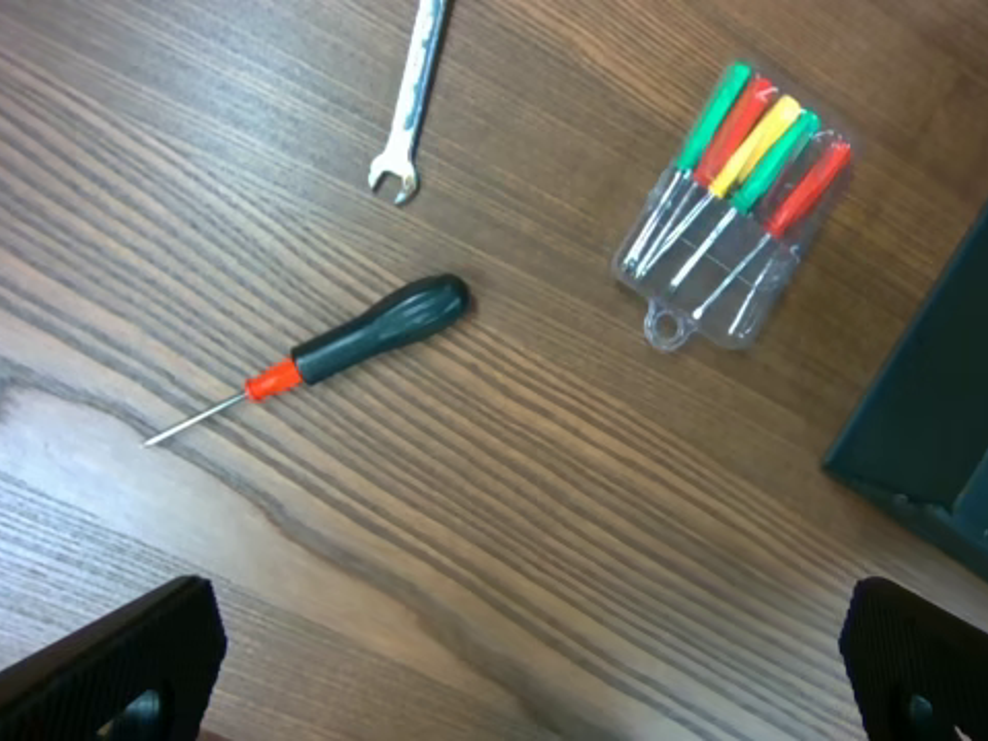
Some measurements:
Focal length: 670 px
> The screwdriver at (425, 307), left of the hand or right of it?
Left
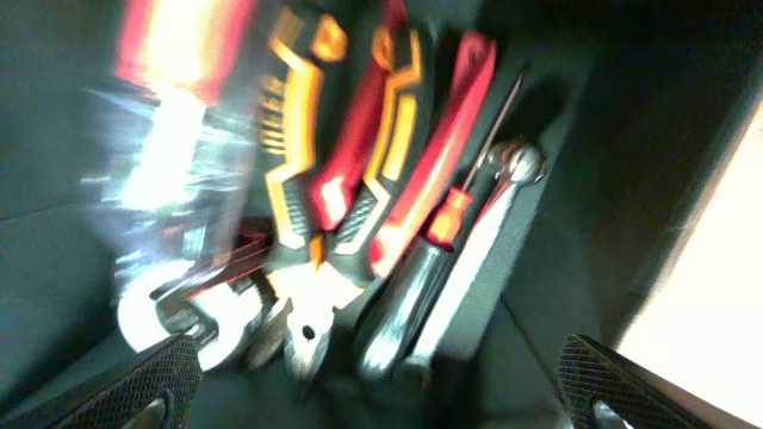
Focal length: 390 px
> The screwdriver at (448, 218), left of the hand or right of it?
Right
